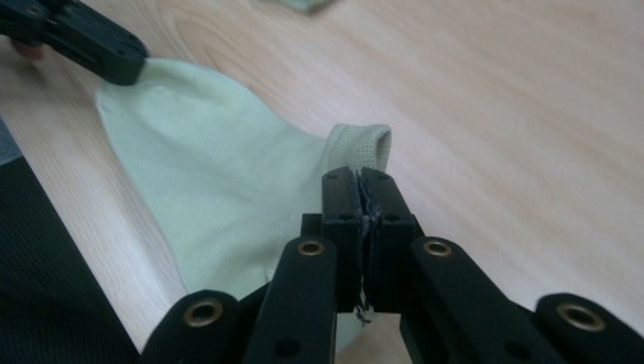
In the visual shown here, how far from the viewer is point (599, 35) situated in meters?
0.23

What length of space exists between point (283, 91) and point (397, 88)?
7.2 cm

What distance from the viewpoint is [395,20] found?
0.780 feet

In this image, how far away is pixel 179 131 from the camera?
0.19m

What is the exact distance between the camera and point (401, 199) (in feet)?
0.29

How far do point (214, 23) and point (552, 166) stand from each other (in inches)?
9.36

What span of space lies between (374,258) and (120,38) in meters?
0.19

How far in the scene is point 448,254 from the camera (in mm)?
71

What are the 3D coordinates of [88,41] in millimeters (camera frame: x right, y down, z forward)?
(-122, -74, 172)

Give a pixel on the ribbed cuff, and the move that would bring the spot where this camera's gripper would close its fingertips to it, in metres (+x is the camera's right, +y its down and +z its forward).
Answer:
(354,149), offset (0.005, -0.020, 0.028)

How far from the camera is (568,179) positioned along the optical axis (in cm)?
18.0

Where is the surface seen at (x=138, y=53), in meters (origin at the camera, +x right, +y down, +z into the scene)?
(-0.103, -0.072, 0.185)

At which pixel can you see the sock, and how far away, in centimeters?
(220,175), 17.8 centimeters

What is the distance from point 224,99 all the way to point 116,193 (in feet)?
0.26

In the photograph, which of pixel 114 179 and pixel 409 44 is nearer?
pixel 114 179

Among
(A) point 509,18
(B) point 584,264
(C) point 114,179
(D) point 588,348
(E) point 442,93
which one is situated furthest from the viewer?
(A) point 509,18

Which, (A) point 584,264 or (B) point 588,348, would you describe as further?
(A) point 584,264

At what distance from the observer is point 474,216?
17.0 cm

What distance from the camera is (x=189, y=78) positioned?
0.635ft
